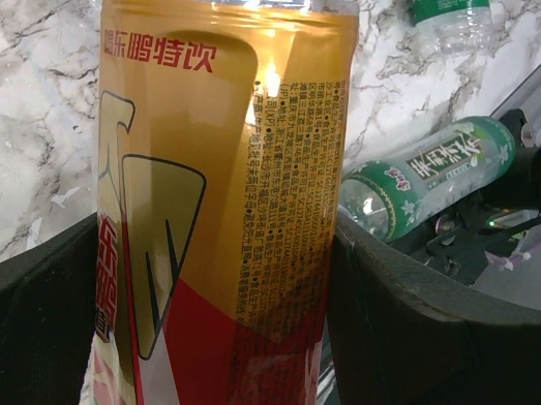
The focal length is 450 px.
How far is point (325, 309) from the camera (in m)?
0.121
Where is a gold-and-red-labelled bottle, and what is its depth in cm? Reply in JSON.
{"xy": [230, 23], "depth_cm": 8.6}
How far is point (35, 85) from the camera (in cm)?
27.2
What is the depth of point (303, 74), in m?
0.093
